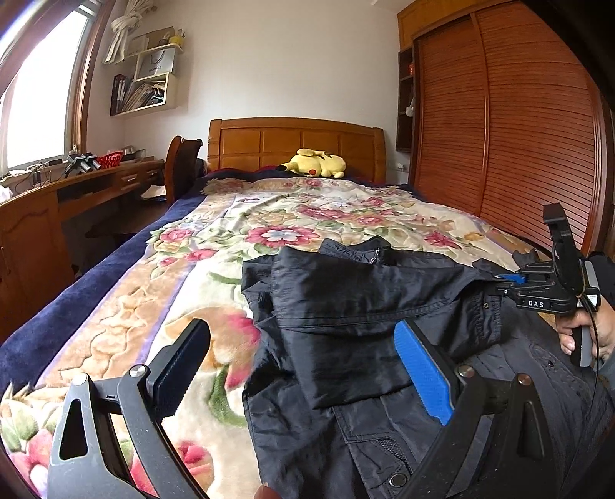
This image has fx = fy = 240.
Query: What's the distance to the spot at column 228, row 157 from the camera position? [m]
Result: 1.609 meters
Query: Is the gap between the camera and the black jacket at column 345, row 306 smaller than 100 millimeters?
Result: No
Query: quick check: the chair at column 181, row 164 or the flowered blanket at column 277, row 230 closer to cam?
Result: The flowered blanket
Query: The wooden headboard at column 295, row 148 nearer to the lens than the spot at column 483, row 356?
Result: No
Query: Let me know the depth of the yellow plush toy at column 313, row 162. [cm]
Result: 152.3 centimeters
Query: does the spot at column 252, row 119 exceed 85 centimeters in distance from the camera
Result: Yes
